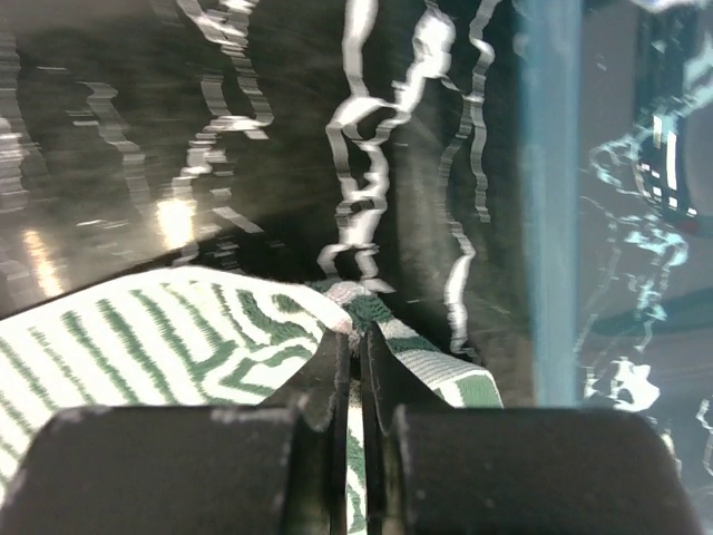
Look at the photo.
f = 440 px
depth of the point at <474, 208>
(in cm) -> 17.8 cm
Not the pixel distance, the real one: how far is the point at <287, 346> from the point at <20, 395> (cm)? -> 12.1 cm
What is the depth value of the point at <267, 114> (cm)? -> 15.8 cm
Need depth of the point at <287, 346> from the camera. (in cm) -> 19.0 cm
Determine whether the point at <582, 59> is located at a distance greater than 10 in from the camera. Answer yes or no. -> no
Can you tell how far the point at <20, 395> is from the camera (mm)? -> 191 mm
